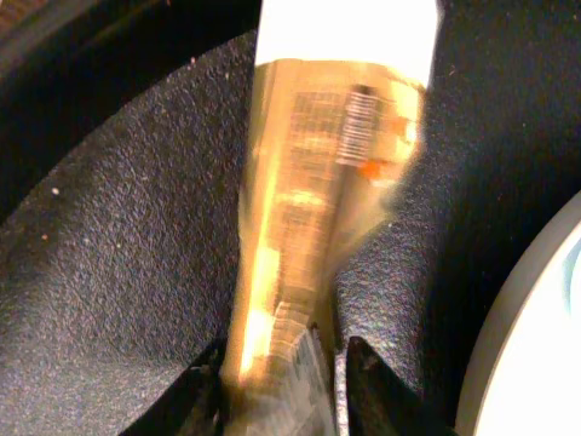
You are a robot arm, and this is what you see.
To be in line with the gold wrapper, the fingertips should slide 1.0 cm to the right.
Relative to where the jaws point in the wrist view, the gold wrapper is 5.6 cm up.
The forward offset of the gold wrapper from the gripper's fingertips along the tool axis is 1.2 cm.
